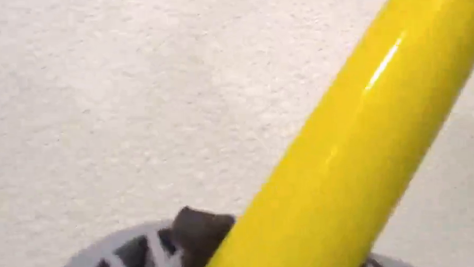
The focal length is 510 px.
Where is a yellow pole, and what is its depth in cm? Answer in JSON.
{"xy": [304, 234], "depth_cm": 9.8}
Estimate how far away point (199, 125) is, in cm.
35.2
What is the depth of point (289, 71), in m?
0.385
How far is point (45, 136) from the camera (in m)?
0.316
